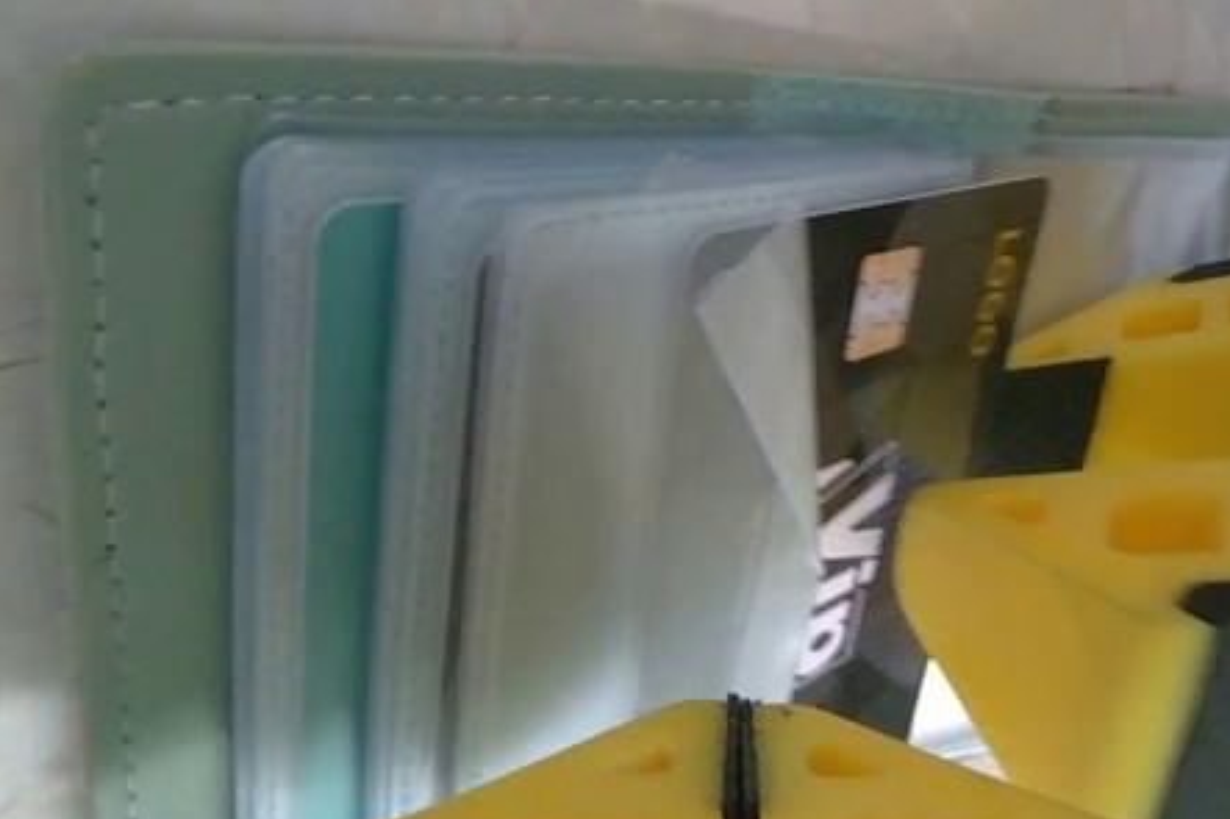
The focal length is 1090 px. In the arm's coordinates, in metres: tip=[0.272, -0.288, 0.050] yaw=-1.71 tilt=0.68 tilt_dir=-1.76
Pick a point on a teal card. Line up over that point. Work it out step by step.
Teal card: pixel (356, 514)
Where the gripper would land: (596, 618)
Error right in the image ≈ -0.019 m
Error up in the image ≈ 0.019 m
Image right, in the arm's axes = (cos(yaw), sin(yaw)) = (cos(-1.71), sin(-1.71)) = (-0.139, -0.990)
Image up, in the arm's axes = (-sin(yaw), cos(yaw)) = (0.990, -0.139)
Move = error right · image right + error up · image up = -0.019 · (-0.139, -0.990) + 0.019 · (0.990, -0.139) = (0.021, 0.016) m
Goal = tip + move = (0.272, -0.288) + (0.021, 0.016) = (0.293, -0.272) m
Distance to move = √(0.021² + 0.016²) = 0.026 m
Lined up to begin with (within 0.02 m)? 0.026 ≥ 0.02, so no
